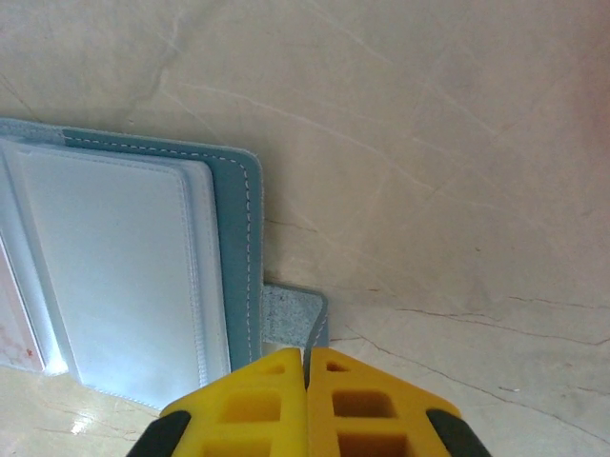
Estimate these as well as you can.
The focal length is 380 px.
What's the distance from my viewpoint to point <470, 269>? A rough figure will do.
=> 94 mm.
How far into the scene is point <79, 113>, counting from the camera? A rough figure will do.
=> 105 mm.
Please tell me the depth of point <252, 247> as seen from the camera. A rough figure will do.
=> 101 mm.
What's the depth of point <400, 223> in this frame? A rough figure will do.
=> 94 mm.
